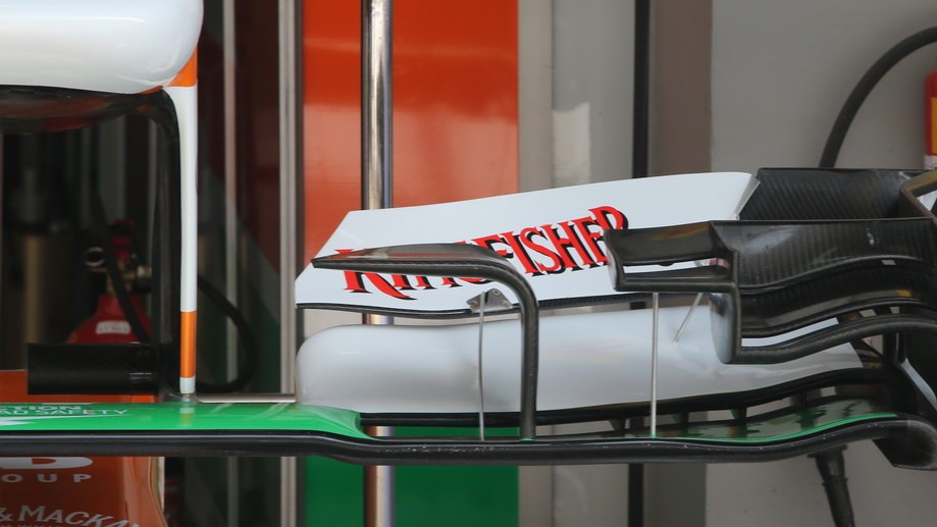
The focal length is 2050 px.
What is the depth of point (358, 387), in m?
1.703
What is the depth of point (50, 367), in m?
1.852
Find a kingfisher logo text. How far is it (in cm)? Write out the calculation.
Pixel: (521, 250)
Opposite edges: (346, 290), (628, 224)
Span in the image = √((628 − 346)² + (290 − 224)²) = 290 px
True span ≈ 25.2 cm
Distance from the camera = focal length × true span ÷ span in the image = 2050 × 25.2 ÷ 290 = 178.1 cm
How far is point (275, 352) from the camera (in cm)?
297.3
